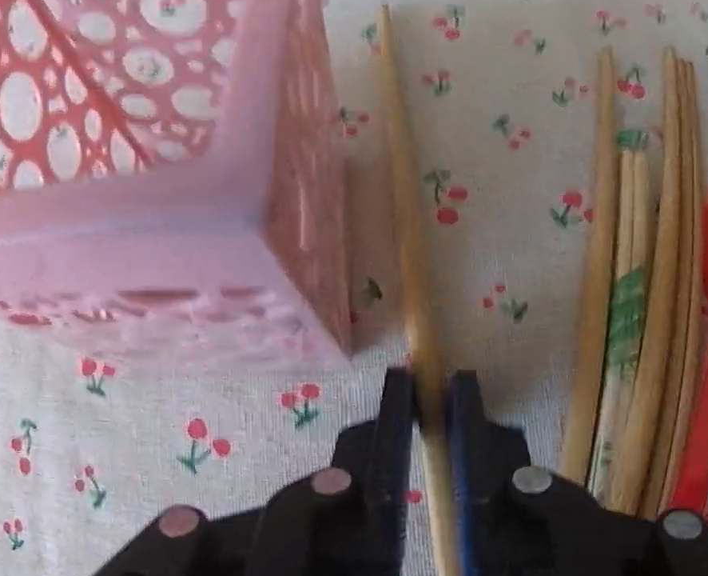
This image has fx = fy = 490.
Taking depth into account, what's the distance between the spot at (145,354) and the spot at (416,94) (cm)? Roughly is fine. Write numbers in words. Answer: Twelve centimetres
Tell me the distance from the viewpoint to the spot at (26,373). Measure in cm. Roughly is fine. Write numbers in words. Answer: Fourteen centimetres
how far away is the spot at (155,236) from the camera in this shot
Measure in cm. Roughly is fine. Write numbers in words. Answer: Four centimetres
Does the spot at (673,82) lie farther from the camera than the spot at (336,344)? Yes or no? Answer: Yes
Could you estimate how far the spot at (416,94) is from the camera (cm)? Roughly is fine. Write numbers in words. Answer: Sixteen centimetres
